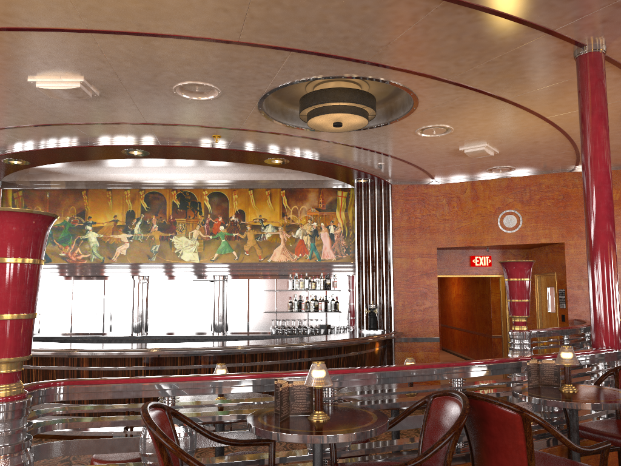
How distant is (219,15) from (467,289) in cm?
1100

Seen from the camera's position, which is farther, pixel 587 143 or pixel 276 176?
pixel 276 176

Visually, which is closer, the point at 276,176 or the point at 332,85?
the point at 332,85

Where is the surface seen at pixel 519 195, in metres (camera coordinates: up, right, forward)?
(0.73, 3.39, 8.72)

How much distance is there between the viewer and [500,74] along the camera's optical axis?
4773 millimetres

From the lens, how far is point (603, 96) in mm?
4172

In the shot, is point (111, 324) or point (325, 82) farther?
point (111, 324)

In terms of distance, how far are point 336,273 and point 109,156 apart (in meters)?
4.23

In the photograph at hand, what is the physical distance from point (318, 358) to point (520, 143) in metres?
3.88

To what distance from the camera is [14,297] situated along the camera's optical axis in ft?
7.16

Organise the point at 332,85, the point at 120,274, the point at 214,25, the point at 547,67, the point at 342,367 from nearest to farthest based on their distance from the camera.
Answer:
the point at 214,25 < the point at 547,67 < the point at 332,85 < the point at 342,367 < the point at 120,274

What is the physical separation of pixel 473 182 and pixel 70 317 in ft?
24.3

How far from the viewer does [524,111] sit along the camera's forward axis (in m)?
5.75

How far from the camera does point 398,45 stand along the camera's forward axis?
4215 mm

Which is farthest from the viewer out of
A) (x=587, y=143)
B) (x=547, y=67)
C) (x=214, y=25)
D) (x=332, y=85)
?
(x=332, y=85)

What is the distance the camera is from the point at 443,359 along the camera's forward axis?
44.7 feet

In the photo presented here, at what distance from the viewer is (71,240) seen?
31.1 ft

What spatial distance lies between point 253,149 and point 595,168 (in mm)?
4235

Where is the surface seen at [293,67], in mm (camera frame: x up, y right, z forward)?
(1482, -143, 4614)

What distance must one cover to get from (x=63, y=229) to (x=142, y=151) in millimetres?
3395

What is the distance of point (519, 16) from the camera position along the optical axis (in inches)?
149

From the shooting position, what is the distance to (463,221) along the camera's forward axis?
909 cm

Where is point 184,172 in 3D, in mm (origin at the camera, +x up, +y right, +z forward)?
(1195, -2229, 9480)
